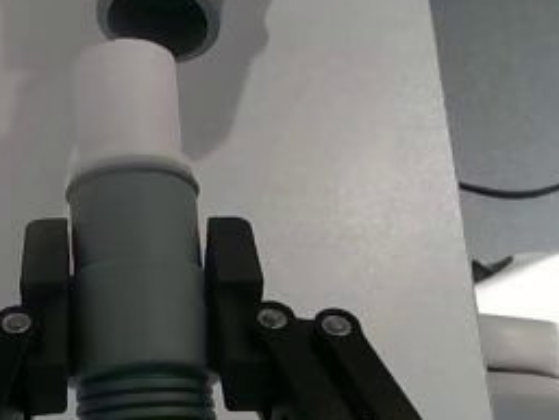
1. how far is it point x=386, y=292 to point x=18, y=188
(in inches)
5.0 in.
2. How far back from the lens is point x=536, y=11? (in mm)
1452 mm.
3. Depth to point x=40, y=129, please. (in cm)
29.0 cm.
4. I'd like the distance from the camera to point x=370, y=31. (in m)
0.319 m.
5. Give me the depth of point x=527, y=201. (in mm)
1317 mm.
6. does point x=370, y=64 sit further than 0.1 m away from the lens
Yes.
